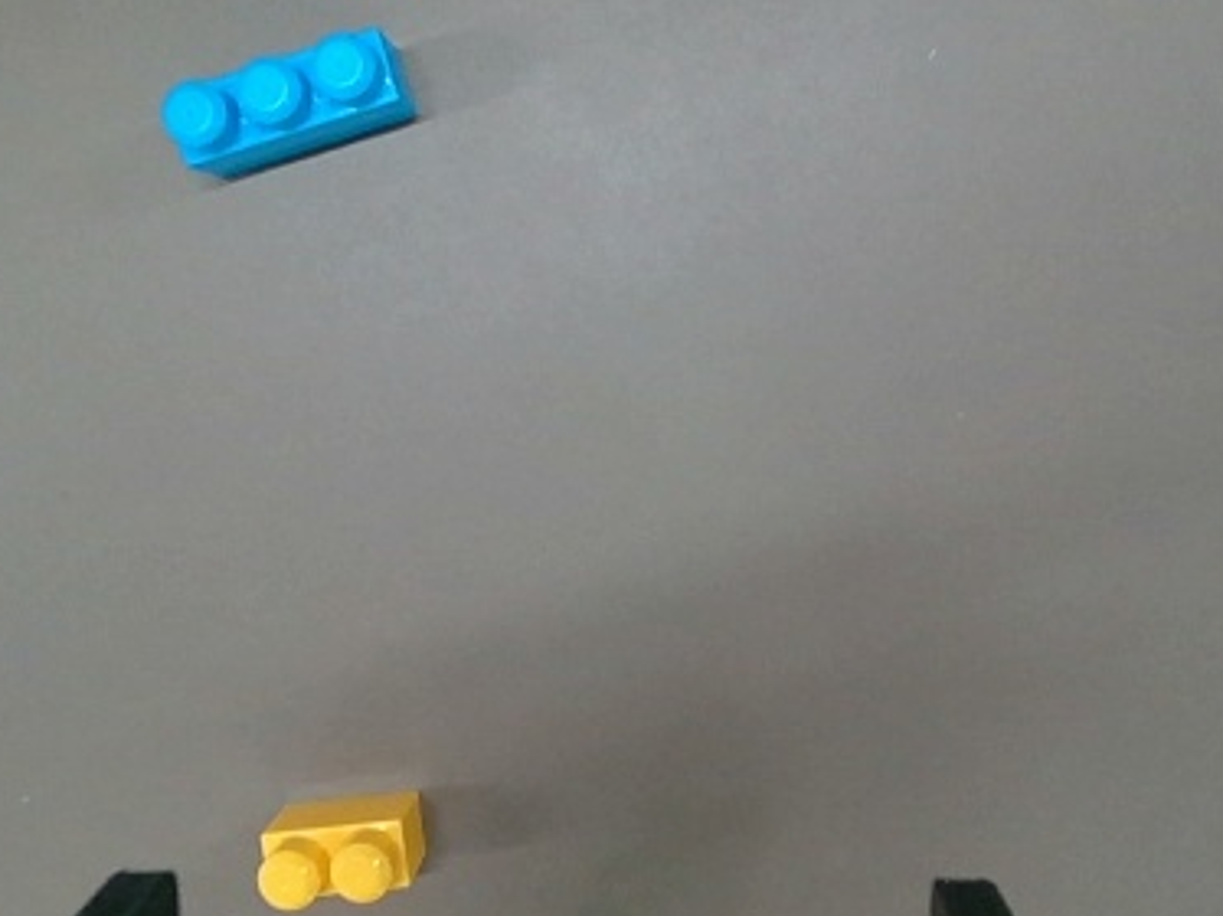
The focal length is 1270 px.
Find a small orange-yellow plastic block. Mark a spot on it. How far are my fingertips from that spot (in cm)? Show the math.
Where the fingertips would meet: pixel (561, 905), depth ≈ 16.4 cm
Small orange-yellow plastic block: pixel (358, 852), depth ≈ 53.0 cm
Forward = object depth − fingertip depth = 53.0 − 16.4 = 36.6 cm
Right of the fingertips ≈ -10.9 cm
Down from the fingertips ≈ 11.6 cm
Total distance = √(forward² + right² + down²) = √(36.6² + (-10.9)² + 11.6²) = 39.9 cm
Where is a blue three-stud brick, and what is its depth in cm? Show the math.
Pixel: (292, 103)
Opposite edges: (176, 139), (400, 69)
Size in the image = √((400 − 176)² + (139 − 69)²) = 235 px
Actual size ≈ 9.6 cm
Depth = focal length × actual size ÷ size in the image = 1270 × 9.6 ÷ 235 = 51.9 cm
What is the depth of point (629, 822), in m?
0.581
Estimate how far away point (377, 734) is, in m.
0.581
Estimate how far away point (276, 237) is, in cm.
56.5
